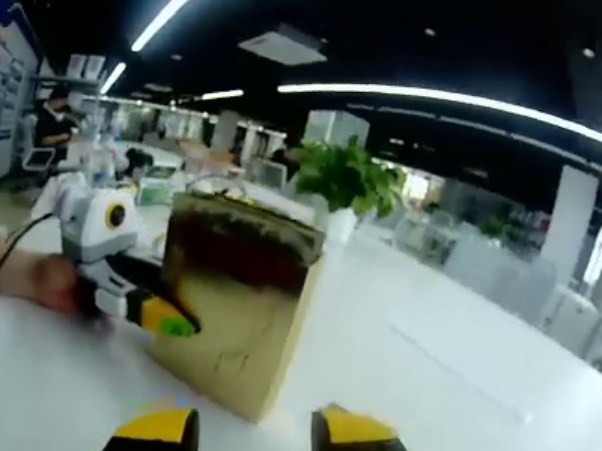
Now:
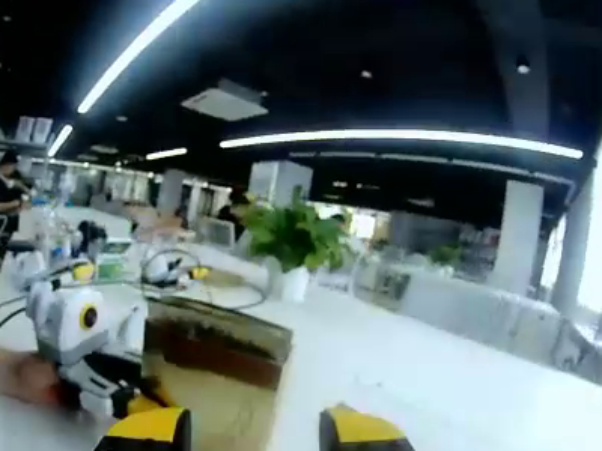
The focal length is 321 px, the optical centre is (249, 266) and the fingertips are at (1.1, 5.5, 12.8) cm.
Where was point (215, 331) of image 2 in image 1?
[242, 225]
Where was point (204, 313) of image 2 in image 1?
[232, 207]
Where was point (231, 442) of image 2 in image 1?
[243, 362]
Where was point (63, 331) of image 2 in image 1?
[87, 226]
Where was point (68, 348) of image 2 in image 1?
[90, 244]
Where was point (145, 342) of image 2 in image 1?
[167, 238]
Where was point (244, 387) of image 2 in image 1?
[264, 294]
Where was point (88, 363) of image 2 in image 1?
[109, 262]
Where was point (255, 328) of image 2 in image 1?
[283, 225]
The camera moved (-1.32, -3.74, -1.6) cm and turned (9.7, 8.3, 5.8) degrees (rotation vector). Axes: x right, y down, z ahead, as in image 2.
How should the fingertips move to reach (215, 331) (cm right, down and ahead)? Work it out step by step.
Same point in image 1: (242, 225)
Lens distortion: small
Corrected for the turn = (242, 225) rotated by (-9.7, -8.3, -5.8) degrees = (194, 283)
Disparity in y = 283 - 331 = -48 px
Pixels from centre = 283 - 266 = 17 px
Depth = (focal length * move down - pixels from centre * move ahead) / disparity = (321 * (-3.74) - 17 * (-1.6)) / (-48) = (-1200.54 - (-27.2)) / (-48) = -1173.34 / (-48) = 24.4 cm
Right of the camera = (x - centre x) * depth / focal length = (215 - 249) * 24.4 / 321 = -2.6 cm
Down from the camera = (y - centre y) * depth / focal length = (331 - 266) * 24.4 / 321 = 4.9 cm
From the fingertips = (right, down, depth) - fingertips = (-2.6, 4.9, 24.4) - (1.1, 5.5, 12.8) = (-3.7, -0.6, 11.6) cm
If I closed now, would that point be between the fingertips? no
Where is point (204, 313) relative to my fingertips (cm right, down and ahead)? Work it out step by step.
Same point in image 1: (232, 207)
Lens distortion: small
Corrected for the turn = (232, 207) rotated by (-9.7, -8.3, -5.8) degrees = (182, 266)
Disparity in y = 266 - 313 = -47 px
Pixels from centre = 266 - 266 = 0 px
Depth = (focal length * move down - pixels from centre * move ahead) / disparity = (321 * (-3.74) - 0 * (-1.6)) / (-47) = (-1200.54 - 0) / (-47) = -1200.54 / (-47) = 25.5 cm
Right of the camera = (x - centre x) * depth / focal length = (204 - 249) * 25.5 / 321 = -3.6 cm
Down from the camera = (y - centre y) * depth / focal length = (313 - 266) * 25.5 / 321 = 3.7 cm
From the fingertips = (right, down, depth) - fingertips = (-3.6, 3.7, 25.5) - (1.1, 5.5, 12.8) = (-4.7, -1.8, 12.7) cm
If I closed now, would that point be between the fingertips? no
